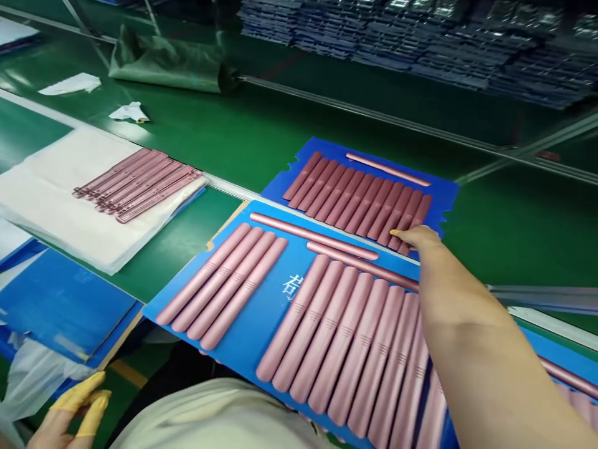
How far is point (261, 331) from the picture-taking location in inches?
13.14

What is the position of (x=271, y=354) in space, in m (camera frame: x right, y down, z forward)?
(-0.045, 0.269, 0.313)

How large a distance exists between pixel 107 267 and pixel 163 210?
21.1 cm

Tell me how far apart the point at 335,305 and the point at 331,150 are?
0.578 metres

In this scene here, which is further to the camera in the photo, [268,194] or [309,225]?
[268,194]

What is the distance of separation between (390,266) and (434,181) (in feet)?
1.485

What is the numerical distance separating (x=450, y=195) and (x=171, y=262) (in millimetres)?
820

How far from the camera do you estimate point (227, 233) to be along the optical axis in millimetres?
395

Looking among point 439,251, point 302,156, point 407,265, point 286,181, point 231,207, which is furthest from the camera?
point 302,156

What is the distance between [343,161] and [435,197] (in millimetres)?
297

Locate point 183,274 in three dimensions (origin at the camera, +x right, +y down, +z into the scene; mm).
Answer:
(-216, 126, 334)

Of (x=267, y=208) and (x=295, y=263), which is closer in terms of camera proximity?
(x=295, y=263)

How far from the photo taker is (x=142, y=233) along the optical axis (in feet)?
1.319

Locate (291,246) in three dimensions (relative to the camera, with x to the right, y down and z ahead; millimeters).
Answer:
(-18, 60, 414)

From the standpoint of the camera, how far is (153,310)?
11.55 inches

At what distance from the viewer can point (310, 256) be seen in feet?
1.363

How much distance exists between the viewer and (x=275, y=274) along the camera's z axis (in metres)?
0.384

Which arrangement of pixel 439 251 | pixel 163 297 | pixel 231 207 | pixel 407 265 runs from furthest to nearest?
pixel 231 207, pixel 407 265, pixel 439 251, pixel 163 297

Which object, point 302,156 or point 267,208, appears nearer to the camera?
point 267,208

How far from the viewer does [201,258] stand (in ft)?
1.181

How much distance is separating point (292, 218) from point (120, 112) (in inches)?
30.71

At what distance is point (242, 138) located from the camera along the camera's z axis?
0.627 meters

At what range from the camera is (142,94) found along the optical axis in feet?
1.990
